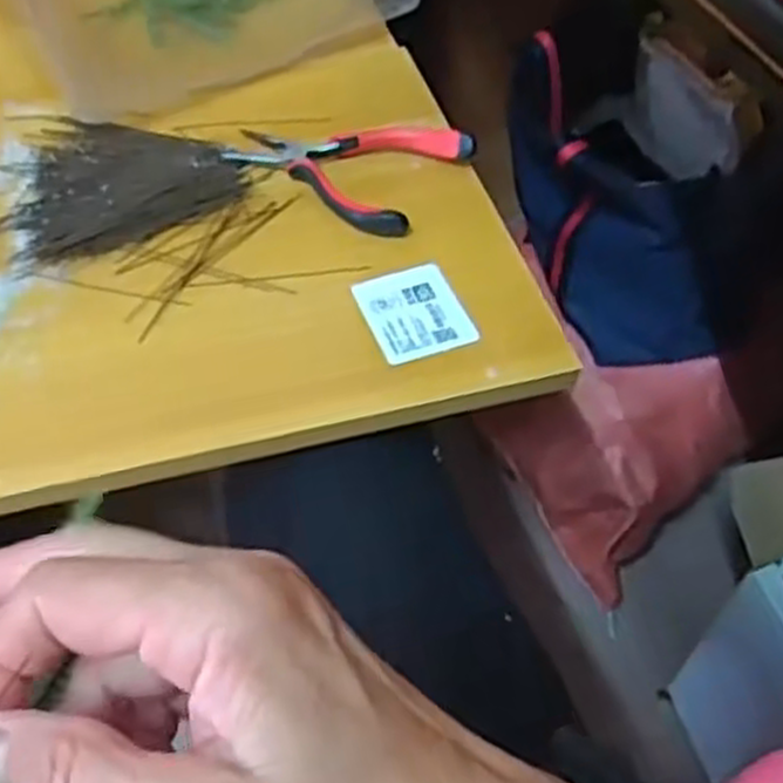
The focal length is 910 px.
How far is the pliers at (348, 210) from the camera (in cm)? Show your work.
Edge pixels: (222, 156), (473, 156)
Physical size parallel to the image plane ≈ 14.9 cm
Size in pixels = 473 − 222 = 251 px
Distance = focal length × physical size ÷ size in pixels = 910 × 14.9 ÷ 251 = 54.0 cm
